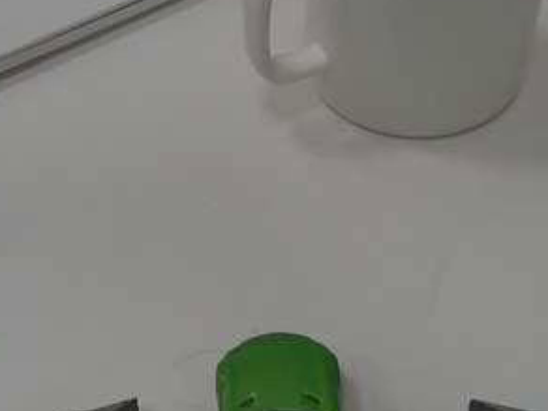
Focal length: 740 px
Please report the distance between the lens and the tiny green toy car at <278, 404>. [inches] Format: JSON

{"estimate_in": 8.2}

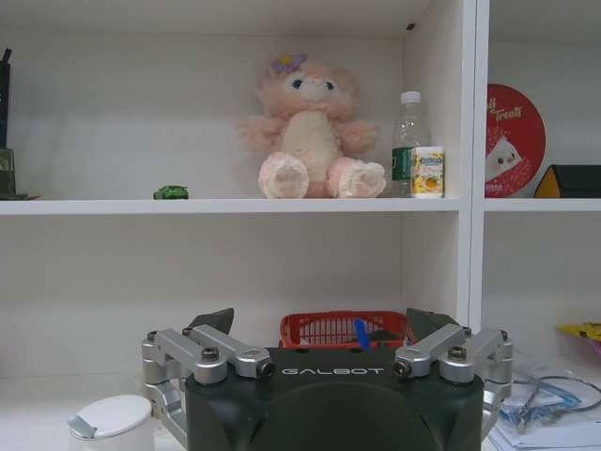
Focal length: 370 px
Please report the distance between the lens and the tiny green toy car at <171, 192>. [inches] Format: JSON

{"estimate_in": 23.0}

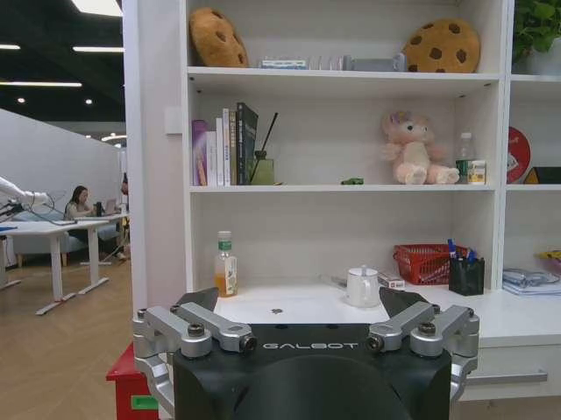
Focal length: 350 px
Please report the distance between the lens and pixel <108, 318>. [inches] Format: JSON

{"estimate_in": 113.3}

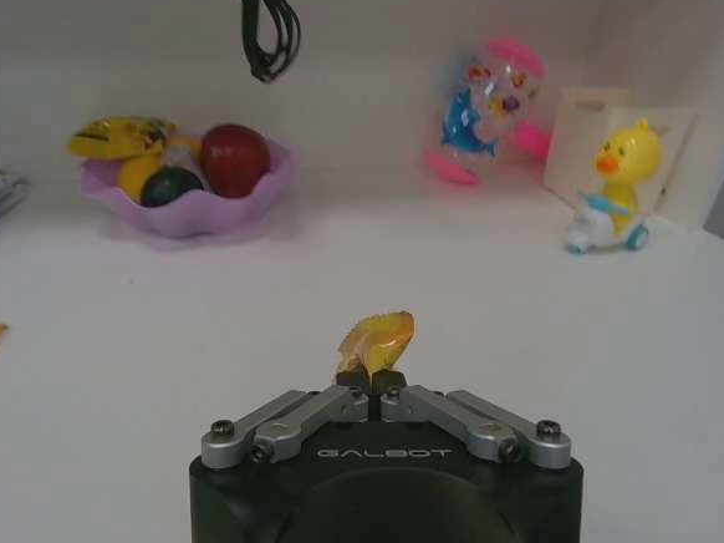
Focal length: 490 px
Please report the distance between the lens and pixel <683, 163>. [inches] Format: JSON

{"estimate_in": 21.6}

